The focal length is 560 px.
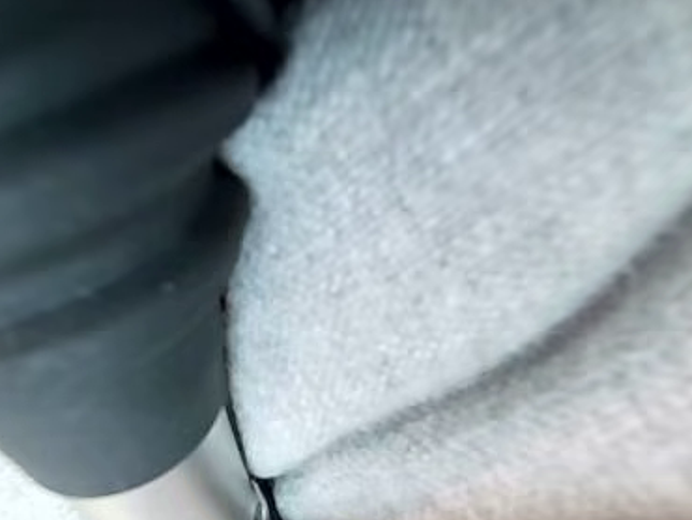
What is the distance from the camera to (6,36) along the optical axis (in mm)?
46

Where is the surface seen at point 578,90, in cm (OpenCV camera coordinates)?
(2.6, -1.9, 7.1)

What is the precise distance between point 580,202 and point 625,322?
0.64 inches

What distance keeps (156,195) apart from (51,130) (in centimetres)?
1.2

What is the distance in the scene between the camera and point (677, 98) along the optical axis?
0.07 meters

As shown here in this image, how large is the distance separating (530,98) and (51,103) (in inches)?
2.10

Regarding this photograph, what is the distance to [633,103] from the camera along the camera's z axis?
2.74 inches

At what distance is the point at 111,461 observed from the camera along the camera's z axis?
0.08 metres

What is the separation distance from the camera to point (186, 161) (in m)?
0.06

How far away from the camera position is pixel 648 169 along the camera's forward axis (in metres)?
0.07

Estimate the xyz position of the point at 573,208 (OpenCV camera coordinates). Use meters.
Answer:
(0.028, -0.006, 0.075)

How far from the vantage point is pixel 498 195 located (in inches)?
3.00

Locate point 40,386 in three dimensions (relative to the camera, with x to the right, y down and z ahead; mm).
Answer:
(-38, 15, 64)

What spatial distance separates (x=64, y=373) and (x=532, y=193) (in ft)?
0.20

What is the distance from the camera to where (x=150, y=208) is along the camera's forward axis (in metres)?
0.06

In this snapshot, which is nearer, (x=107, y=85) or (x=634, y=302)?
(x=107, y=85)

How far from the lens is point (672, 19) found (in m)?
0.07

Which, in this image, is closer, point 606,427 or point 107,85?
point 107,85
